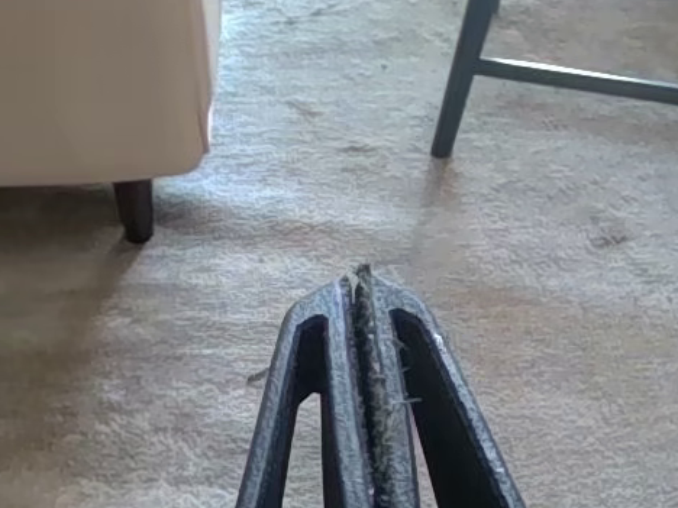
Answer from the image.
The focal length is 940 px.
<question>I need the actual distance from pixel x=220, y=324 to pixel x=244, y=51, not the on-screen one.</question>
<answer>The distance is about 535mm.</answer>
<question>What is the distance between the camera and pixel x=220, y=77?</question>
<answer>Depth: 1332mm.</answer>
<question>How do pixel x=96, y=366 and pixel x=312, y=29 compare, which is closer to the camera?</question>
<answer>The nearer one is pixel x=96, y=366.</answer>
<question>Camera-to-pixel x=509, y=170 range?</question>
<answer>I'd say 1196mm.</answer>
<question>In this picture, how far from the camera is pixel x=244, y=51?</question>
<answer>Roughly 1386mm from the viewpoint.</answer>
<question>I'd like the distance from the camera to pixel x=601, y=262.</question>
<answer>The depth is 1075mm.</answer>
<question>Camera-to-pixel x=220, y=324 range?</question>
<answer>Somewhere near 999mm.</answer>
